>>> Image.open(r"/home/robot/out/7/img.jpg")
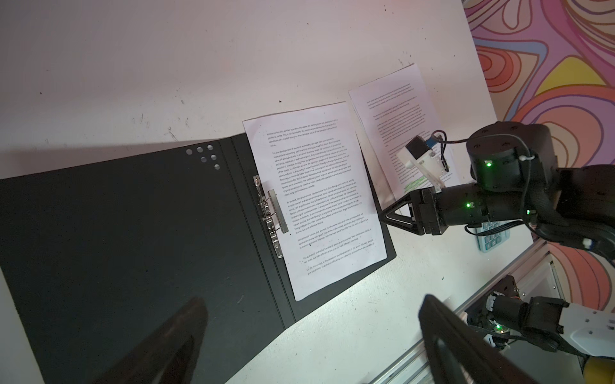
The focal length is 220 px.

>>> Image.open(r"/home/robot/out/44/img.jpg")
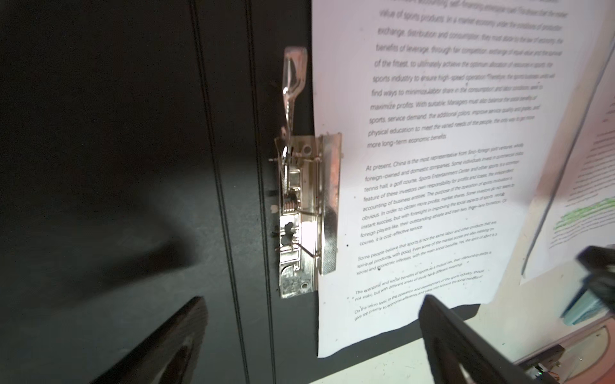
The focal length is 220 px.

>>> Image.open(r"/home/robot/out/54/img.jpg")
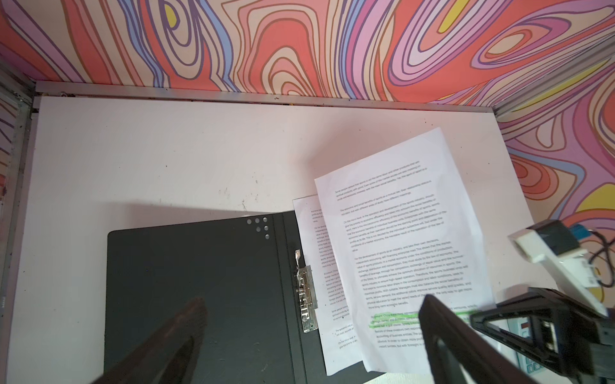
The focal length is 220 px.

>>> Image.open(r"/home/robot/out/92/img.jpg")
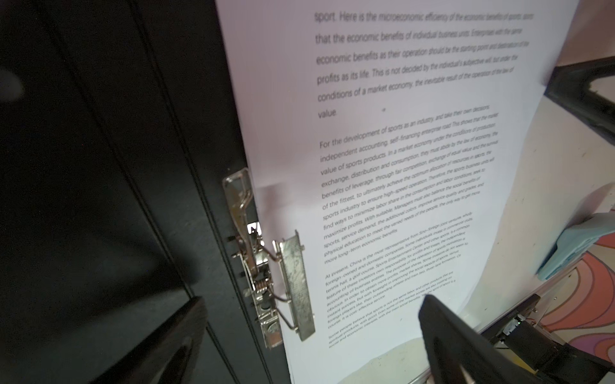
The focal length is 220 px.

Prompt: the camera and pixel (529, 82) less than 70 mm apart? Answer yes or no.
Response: No.

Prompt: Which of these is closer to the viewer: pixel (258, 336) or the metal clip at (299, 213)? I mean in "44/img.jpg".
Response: The metal clip at (299, 213).

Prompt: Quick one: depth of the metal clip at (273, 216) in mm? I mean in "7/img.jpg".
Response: 360 mm.

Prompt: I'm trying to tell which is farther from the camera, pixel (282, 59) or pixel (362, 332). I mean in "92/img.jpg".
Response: Pixel (362, 332) is more distant.

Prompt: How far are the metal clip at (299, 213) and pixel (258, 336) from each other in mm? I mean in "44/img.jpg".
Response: Around 95 mm.

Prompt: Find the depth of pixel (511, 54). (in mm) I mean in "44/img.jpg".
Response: Roughly 134 mm.

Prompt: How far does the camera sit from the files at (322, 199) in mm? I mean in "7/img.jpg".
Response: Approximately 397 mm.

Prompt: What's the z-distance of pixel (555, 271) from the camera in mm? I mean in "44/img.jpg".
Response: The depth is 287 mm.

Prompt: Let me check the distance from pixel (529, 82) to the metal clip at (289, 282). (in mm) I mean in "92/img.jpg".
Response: My estimate is 208 mm.

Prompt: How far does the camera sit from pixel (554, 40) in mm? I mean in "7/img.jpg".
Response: Looks like 526 mm.

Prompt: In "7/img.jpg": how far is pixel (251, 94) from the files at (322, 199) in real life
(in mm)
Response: Close to 212 mm.

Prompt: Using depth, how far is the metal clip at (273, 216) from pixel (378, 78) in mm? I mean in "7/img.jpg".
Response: That's roughly 363 mm.

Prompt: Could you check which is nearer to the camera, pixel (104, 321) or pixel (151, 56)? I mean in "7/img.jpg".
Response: Pixel (104, 321) is in front.

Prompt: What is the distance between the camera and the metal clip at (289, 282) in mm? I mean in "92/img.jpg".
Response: About 101 mm from the camera.

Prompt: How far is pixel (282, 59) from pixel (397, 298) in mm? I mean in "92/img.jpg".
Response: Straight line: 205 mm.

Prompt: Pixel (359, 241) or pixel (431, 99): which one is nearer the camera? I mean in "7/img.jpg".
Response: I'd say pixel (359, 241).

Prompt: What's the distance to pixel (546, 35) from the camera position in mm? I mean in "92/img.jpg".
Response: 140 mm from the camera.

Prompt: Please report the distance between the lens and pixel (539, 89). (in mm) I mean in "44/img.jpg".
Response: The camera is 153 mm from pixel (539, 89).

